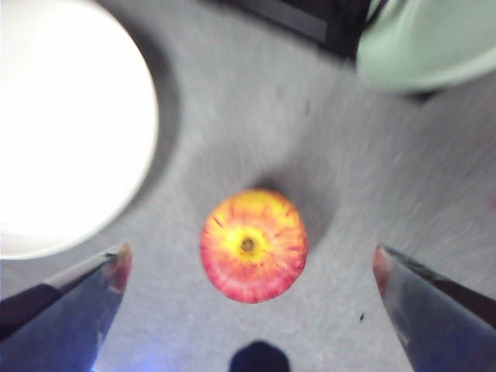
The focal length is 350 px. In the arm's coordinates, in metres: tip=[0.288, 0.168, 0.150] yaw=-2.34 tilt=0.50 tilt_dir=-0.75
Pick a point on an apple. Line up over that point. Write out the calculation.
Apple: at (253, 248)
Where the gripper would land: (254, 244)
Offset right in the picture ~ -0.001 m
Offset up in the picture ~ -0.002 m
Picture right, in the arm's axes = (cos(yaw), sin(yaw)) = (cos(-2.34), sin(-2.34)) = (-0.696, -0.718)
Picture up, in the arm's axes = (-sin(yaw), cos(yaw)) = (0.718, -0.696)
Move = offset right * picture right + offset up * picture up = -0.001 * (-0.696, -0.718) + (-0.002) * (0.718, -0.696) = (-0.001, 0.002) m
New position = tip + move = (0.288, 0.168) + (-0.001, 0.002) = (0.287, 0.170) m
Distance to move = sqrt((-0.001)**2 + 0.002**2) = 0.002 m
Lined up before moving (within 0.02 m)? 0.002 < 0.02, so yes
